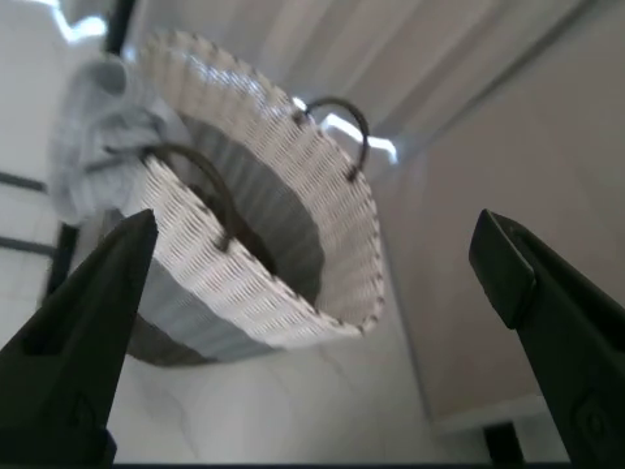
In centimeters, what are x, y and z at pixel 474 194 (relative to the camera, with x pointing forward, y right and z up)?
(119.7, 44.4, 11.0)

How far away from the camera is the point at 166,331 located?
0.673 meters

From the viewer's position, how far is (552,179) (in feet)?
3.438

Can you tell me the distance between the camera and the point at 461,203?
4.004 ft

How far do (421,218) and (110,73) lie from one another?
1.048 m

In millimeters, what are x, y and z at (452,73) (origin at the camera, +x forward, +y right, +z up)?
(1467, 472, 548)

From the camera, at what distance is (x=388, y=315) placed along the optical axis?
123.3 cm

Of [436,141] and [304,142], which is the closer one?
[304,142]

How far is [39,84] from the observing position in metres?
0.985

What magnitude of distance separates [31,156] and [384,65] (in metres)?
1.079

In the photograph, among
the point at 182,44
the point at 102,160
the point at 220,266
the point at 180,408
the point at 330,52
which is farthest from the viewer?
the point at 330,52

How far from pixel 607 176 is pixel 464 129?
0.434 m

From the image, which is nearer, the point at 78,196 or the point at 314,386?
the point at 78,196

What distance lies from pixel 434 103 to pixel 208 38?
0.824 m

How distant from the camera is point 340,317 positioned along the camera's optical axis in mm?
628

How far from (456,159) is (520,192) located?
0.239 m

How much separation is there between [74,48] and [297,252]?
0.867m

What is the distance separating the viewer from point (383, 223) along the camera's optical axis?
1.411m

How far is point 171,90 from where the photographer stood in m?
0.722

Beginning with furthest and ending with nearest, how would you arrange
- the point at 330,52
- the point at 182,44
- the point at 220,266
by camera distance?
the point at 330,52 → the point at 182,44 → the point at 220,266

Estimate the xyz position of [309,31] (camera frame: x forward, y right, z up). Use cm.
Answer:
(125.6, -1.3, 60.5)

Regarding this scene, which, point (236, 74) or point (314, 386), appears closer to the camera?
point (236, 74)

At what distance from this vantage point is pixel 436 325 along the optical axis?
116.2cm
